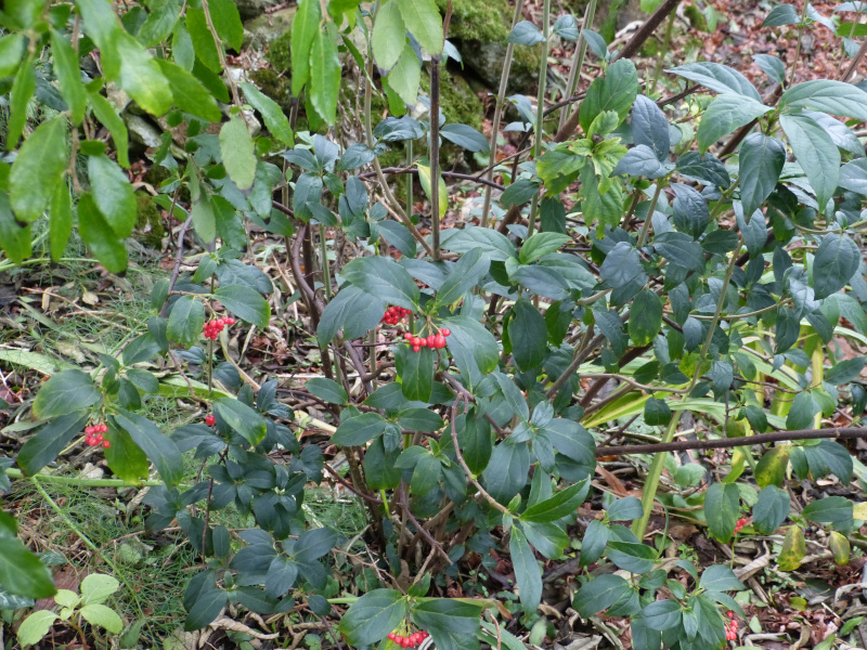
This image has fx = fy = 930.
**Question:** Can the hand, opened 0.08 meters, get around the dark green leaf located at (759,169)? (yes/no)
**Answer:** Yes

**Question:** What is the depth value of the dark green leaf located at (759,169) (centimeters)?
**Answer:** 81.8

